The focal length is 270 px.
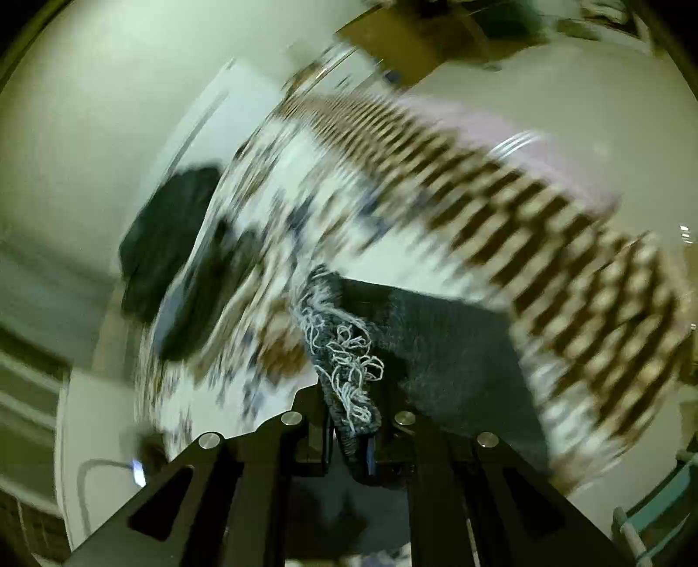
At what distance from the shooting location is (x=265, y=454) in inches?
2.47

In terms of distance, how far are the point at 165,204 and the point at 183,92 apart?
0.805 metres

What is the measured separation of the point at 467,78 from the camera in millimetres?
1042

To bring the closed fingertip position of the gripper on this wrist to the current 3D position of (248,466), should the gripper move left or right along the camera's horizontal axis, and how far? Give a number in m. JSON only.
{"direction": "left", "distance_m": 0.028}

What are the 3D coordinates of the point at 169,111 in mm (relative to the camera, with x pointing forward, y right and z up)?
(1154, -1158, 1204)

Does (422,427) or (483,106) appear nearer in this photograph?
(422,427)

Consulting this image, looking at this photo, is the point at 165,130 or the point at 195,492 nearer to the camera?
the point at 195,492

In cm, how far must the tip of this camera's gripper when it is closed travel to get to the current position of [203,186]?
158.0

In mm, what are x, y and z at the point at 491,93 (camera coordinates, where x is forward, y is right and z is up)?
(898, 709, 1002)

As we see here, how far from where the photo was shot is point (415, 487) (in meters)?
0.051

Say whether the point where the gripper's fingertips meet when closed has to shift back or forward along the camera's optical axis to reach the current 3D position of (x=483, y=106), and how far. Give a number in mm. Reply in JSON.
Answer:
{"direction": "forward", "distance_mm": 779}

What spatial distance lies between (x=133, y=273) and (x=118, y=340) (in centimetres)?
65.8

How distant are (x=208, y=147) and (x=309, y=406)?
185.3 centimetres

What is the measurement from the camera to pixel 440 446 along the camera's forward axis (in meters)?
0.063

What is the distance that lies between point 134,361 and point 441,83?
2.677 metres

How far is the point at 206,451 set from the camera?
2.38 inches

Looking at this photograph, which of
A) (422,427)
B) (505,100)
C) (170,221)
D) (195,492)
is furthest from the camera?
(170,221)

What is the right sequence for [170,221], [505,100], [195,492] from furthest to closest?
[170,221] → [505,100] → [195,492]

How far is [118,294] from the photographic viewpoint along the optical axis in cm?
160.8

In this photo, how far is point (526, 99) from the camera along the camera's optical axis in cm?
74.8

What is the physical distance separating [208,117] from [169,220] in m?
0.753

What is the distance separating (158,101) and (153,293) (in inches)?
50.49

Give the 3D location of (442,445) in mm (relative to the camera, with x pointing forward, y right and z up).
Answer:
(64, 27, -42)

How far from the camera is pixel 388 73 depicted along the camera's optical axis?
1255mm

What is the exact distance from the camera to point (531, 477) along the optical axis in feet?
0.150

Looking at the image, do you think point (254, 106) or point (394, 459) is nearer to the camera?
point (394, 459)

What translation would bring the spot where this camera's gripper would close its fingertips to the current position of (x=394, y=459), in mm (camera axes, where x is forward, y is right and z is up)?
(-64, 12, -9)
